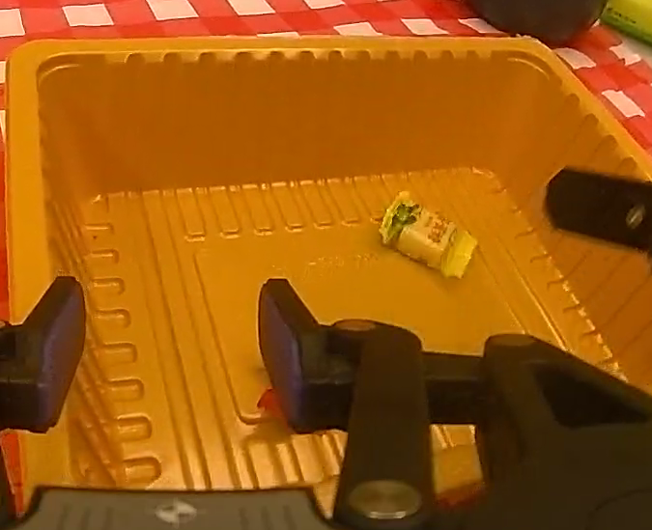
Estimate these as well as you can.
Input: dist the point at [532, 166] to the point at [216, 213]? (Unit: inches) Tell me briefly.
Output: Measured in 3D, the distance from the point at [532, 166] to the point at [216, 213] is 6.5 in.
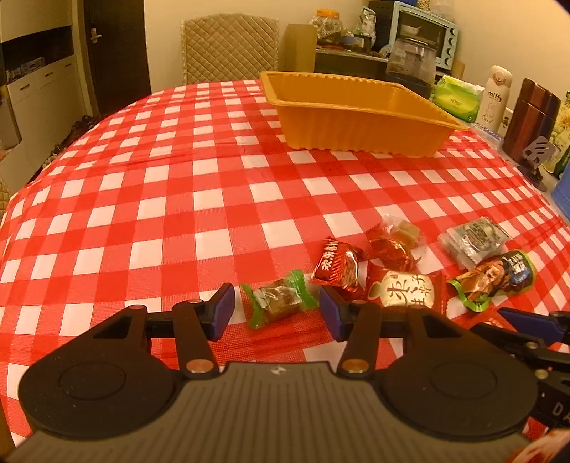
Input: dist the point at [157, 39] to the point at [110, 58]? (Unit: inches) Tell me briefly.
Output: Measured in 3D, the distance from the point at [157, 39] to the point at [110, 58] is 72.4 in.
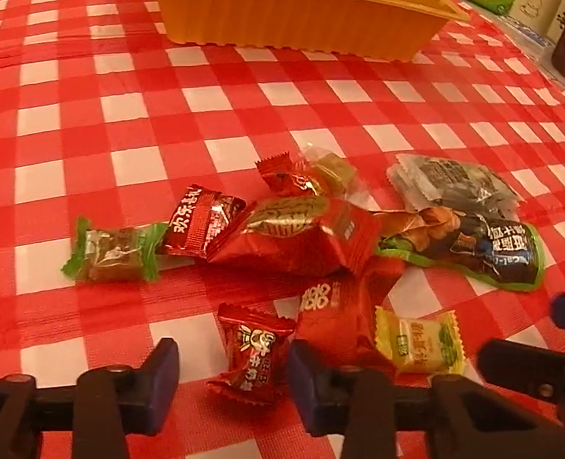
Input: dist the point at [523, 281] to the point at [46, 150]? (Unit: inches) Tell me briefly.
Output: Measured in 3D, the distance from the point at [523, 281] to the point at [46, 150] is 11.0 in.
